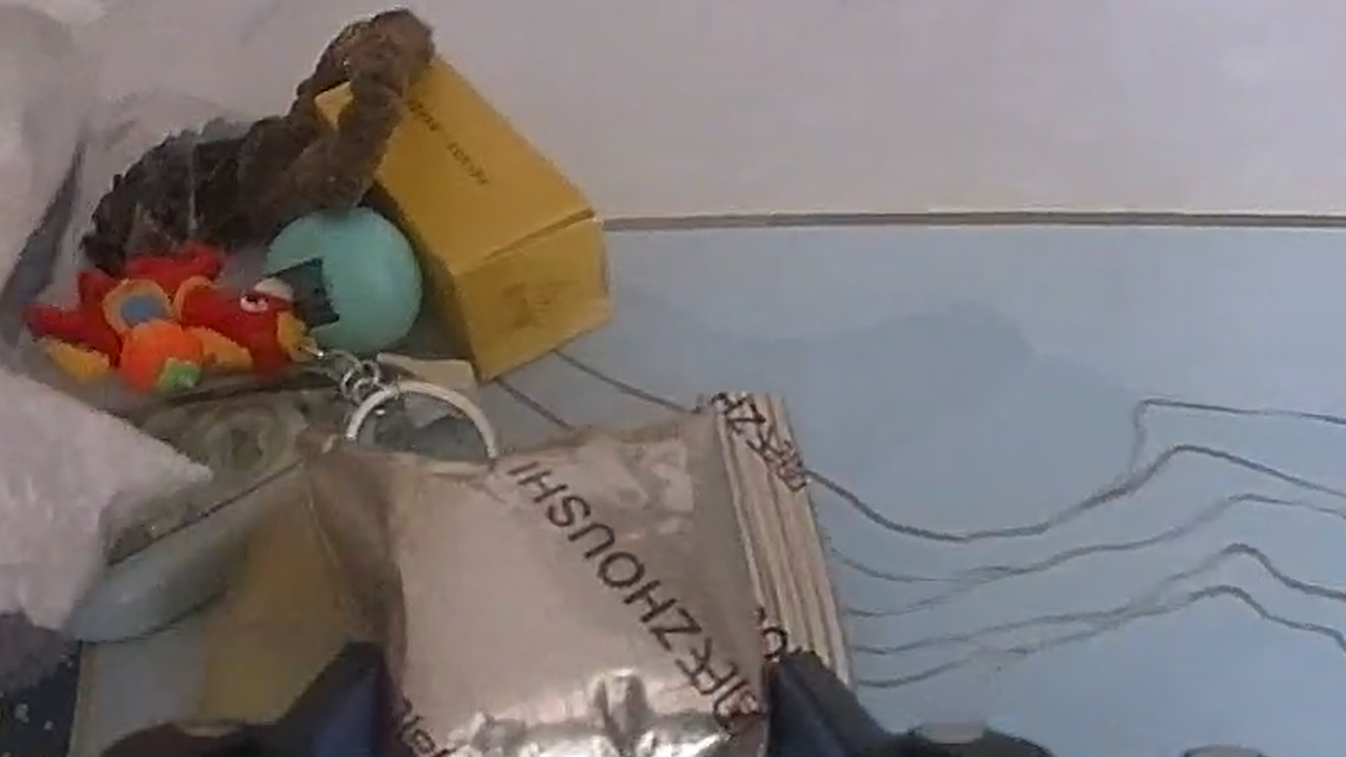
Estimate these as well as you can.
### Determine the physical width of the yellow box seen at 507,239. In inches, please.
My estimate is 1.2 inches.

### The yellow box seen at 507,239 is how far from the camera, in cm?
It's 22.9 centimetres away.

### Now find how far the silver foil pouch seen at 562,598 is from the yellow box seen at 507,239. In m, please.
About 0.103 metres, straight-line.

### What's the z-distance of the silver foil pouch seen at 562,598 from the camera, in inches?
The camera is 5.5 inches from the silver foil pouch seen at 562,598.

